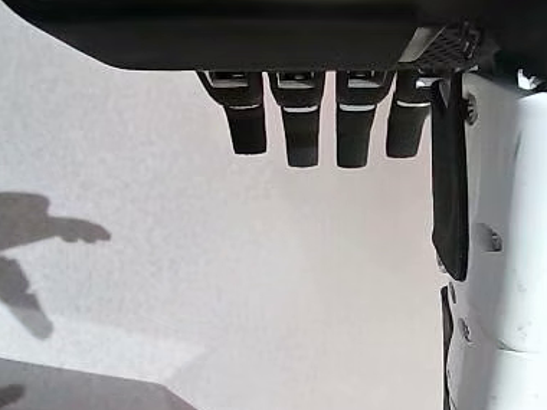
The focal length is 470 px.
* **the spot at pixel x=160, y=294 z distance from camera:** 68 cm.
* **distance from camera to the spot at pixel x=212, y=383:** 71 cm.
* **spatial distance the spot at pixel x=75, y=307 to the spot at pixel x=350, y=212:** 57 cm.
